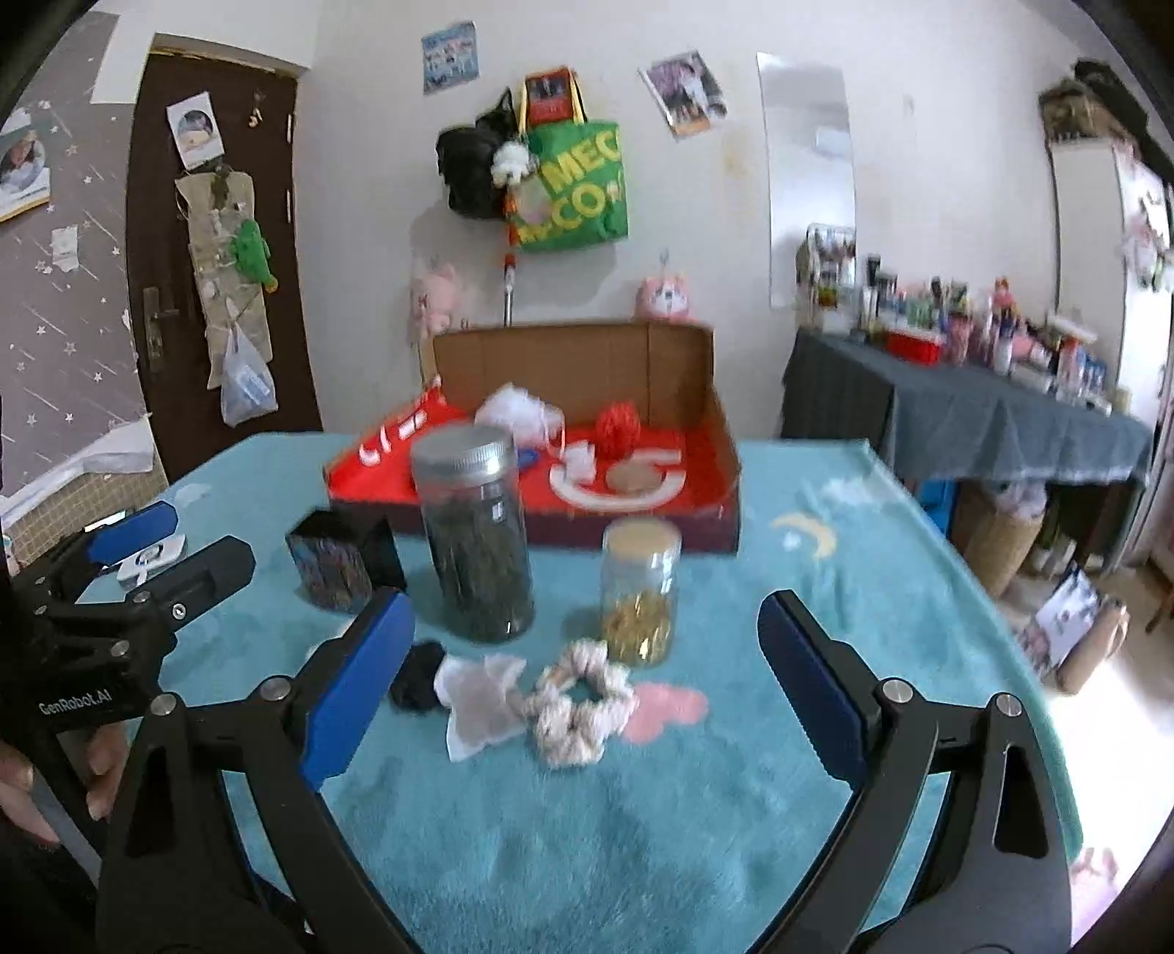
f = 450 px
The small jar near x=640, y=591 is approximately 0.038 meters in width.
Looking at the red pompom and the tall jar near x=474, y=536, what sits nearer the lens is the tall jar.
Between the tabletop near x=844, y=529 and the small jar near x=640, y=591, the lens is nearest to the small jar.
